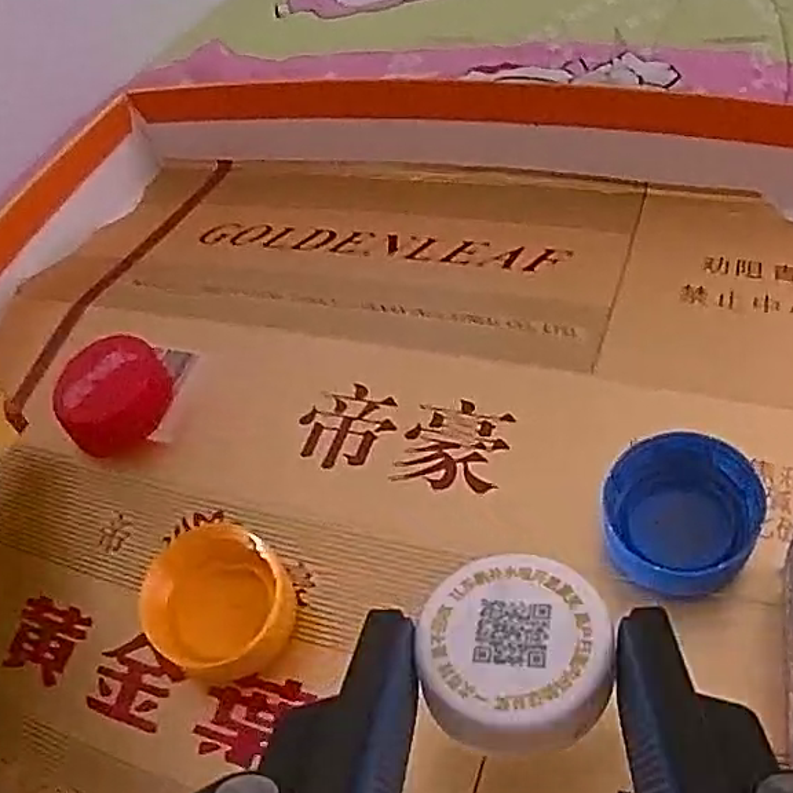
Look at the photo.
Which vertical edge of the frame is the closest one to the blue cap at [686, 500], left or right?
Right.
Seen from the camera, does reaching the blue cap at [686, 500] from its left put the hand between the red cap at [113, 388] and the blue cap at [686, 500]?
Yes.
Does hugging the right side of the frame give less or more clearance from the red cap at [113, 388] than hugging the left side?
More.
